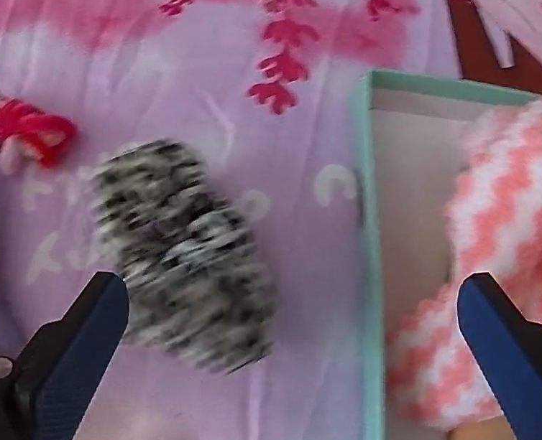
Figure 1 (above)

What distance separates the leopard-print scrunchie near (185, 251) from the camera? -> 15.1 cm
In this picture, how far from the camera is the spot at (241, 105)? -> 20.1 cm
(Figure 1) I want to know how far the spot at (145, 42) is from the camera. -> 20.3 cm
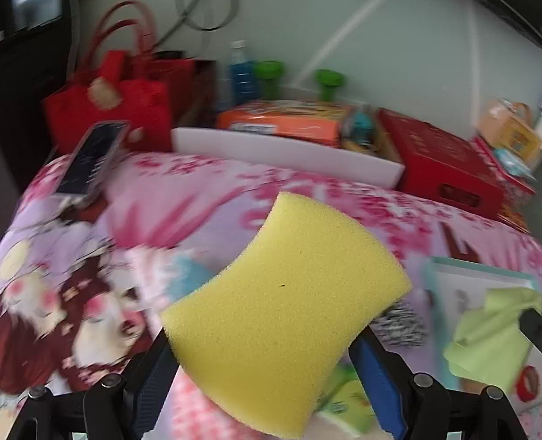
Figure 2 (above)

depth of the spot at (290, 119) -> 44.5 cm
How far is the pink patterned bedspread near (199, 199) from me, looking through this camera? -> 35.7 cm
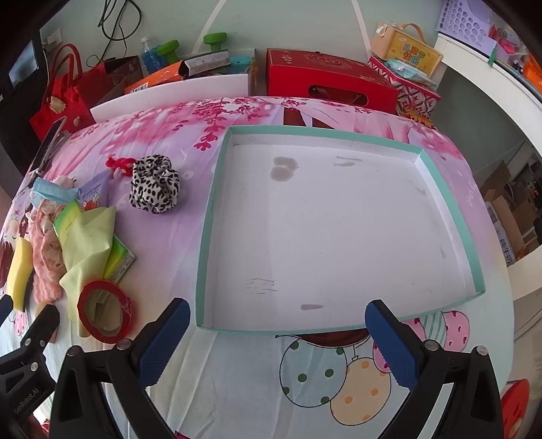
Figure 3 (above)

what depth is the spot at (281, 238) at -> 19.1 cm
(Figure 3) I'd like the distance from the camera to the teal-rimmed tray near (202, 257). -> 15.4 cm
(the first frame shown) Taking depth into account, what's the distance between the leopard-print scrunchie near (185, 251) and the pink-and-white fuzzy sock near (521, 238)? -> 11.0 cm
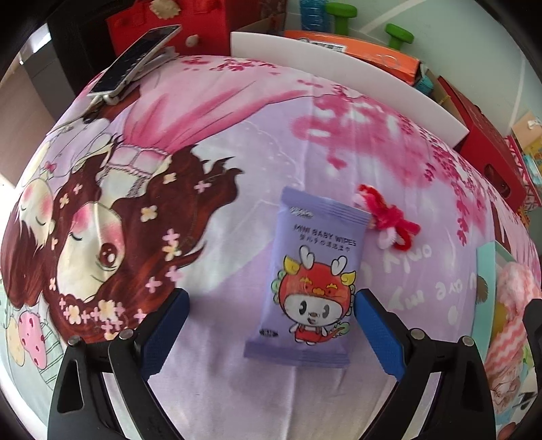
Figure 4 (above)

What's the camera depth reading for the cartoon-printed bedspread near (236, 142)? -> 15.5 cm
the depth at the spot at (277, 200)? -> 14.0 cm
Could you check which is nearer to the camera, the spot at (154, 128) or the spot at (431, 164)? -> the spot at (154, 128)
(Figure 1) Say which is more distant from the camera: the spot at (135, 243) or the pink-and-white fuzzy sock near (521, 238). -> the spot at (135, 243)
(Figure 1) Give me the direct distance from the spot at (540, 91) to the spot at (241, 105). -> 19.1 cm
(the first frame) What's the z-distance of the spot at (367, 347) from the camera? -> 16.7 cm
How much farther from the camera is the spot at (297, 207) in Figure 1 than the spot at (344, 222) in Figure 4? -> 7.0 cm
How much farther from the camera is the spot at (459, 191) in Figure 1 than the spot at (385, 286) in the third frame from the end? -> 3.3 cm
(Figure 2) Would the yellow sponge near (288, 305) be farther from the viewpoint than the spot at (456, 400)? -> yes
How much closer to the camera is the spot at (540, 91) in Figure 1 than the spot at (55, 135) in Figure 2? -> 17.7 cm
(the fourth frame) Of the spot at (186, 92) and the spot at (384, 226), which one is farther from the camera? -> the spot at (186, 92)
